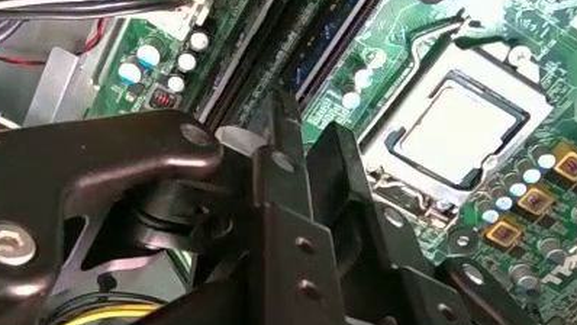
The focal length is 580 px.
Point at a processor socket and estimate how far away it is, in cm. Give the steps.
Position in the image: (461, 113)
Edges: (405, 183), (506, 62)
Span in pixels = sqrt((506 - 405)^2 + (183 - 62)^2) = 158 px
True span: about 5.5 cm
Distance = focal length * true span / span in pixels = 580 * 5.5 / 158 = 20.2 cm
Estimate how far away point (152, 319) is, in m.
0.077
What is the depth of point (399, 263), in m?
0.110
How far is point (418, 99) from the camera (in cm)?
19.9
